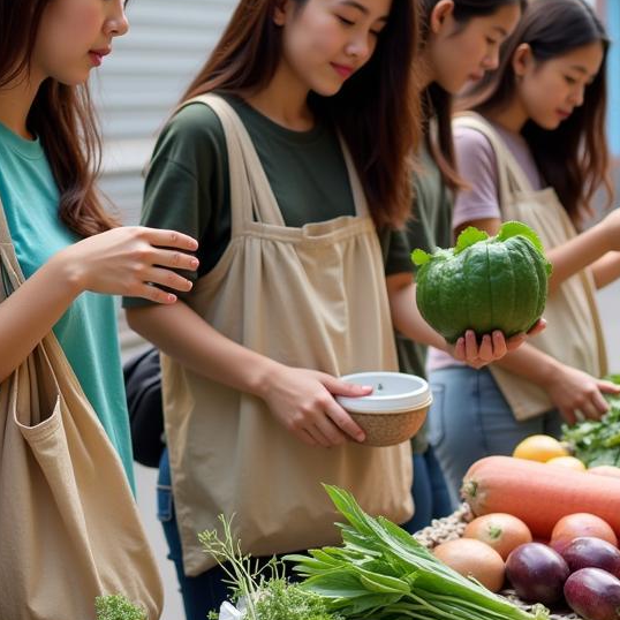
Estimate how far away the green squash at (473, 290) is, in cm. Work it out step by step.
Opposite edges: (415, 282), (549, 282)
Actual size ≈ 26.0 cm
Apparent size = 549 - 415 = 134 px
Focal length ≈ 1460 px
Distance = focal length · actual size / apparent size = 1460 · 26.0 / 134 = 283.3 cm
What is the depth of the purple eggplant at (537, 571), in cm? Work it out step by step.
Opposite edges: (536, 542), (536, 604)
Actual size ≈ 11.3 cm
Apparent size = 604 - 542 = 62 px
Distance = focal length · actual size / apparent size = 1460 · 11.3 / 62 = 266.1 cm
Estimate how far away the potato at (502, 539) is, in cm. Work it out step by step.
Opposite edges: (462, 533), (532, 539)
Actual size ≈ 13.9 cm
Apparent size = √((532 - 462)² + (539 - 533)²) = 70 px
Distance = focal length · actual size / apparent size = 1460 · 13.9 / 70 = 289.9 cm
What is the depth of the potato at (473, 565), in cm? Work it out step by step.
Opposite edges: (434, 547), (503, 585)
Actual size ≈ 14.7 cm
Apparent size = √((503 - 434)² + (585 - 547)²) = 79 px
Distance = focal length · actual size / apparent size = 1460 · 14.7 / 79 = 271.7 cm
